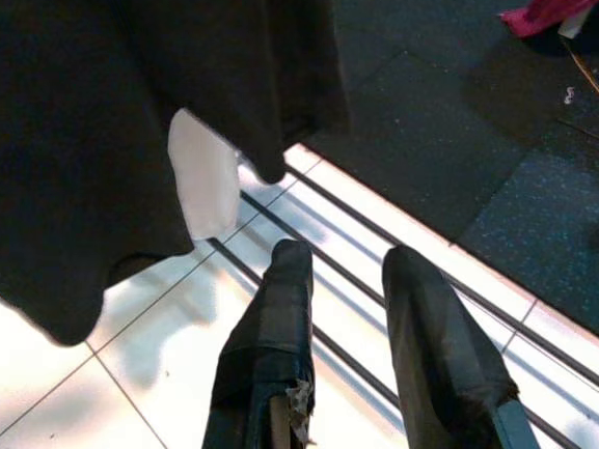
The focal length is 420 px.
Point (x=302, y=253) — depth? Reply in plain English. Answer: The estimated depth of point (x=302, y=253) from the camera is 101 millimeters.
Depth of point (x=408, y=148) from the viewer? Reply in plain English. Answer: The distance between the camera and point (x=408, y=148) comes out to 968 millimeters.
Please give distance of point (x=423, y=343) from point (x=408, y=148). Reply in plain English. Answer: The distance from point (x=423, y=343) to point (x=408, y=148) is 949 millimeters.
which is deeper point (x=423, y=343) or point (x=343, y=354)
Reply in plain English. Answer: Comparing how far point (x=423, y=343) and point (x=343, y=354) are from the camera, the farther is point (x=343, y=354).
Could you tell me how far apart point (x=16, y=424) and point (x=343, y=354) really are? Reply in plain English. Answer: In the real scene, point (x=16, y=424) and point (x=343, y=354) are separated by 595 millimeters, point to point.
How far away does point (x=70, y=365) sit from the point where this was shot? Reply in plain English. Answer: The camera is separated from point (x=70, y=365) by 817 millimeters.
